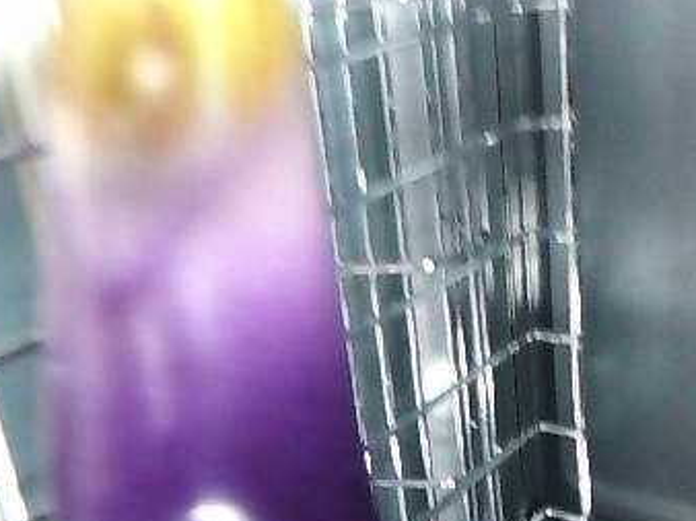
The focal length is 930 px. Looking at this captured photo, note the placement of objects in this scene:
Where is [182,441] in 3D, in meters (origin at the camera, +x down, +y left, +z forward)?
(0.024, 0.022, 0.118)

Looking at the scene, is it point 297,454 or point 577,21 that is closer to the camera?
point 297,454

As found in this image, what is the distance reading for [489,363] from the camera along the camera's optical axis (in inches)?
12.13

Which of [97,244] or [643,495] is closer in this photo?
[97,244]

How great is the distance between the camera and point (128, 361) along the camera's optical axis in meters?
0.122

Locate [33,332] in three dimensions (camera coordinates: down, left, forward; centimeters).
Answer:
(1.5, 6.9, 19.7)

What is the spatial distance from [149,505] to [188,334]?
2.3 centimetres

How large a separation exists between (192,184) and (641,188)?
0.687 ft

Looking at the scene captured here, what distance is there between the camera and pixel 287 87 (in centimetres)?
14.1

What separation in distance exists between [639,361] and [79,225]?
236 mm

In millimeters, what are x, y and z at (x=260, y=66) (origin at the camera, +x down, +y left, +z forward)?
(-28, 13, 139)

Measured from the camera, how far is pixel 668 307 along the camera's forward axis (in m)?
0.312

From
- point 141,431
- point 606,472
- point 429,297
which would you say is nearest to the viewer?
point 141,431

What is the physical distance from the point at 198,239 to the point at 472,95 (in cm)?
17.7

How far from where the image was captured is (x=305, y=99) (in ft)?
0.468

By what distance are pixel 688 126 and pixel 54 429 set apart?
9.00 inches

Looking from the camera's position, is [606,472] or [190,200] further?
[606,472]

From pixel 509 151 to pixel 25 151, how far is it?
0.544 ft

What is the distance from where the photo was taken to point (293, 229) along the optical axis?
133 mm

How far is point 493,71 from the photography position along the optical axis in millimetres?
296

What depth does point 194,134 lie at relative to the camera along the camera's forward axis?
0.133 m

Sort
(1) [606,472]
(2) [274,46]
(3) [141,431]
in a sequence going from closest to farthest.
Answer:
(3) [141,431] < (2) [274,46] < (1) [606,472]

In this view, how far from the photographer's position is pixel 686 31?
288mm
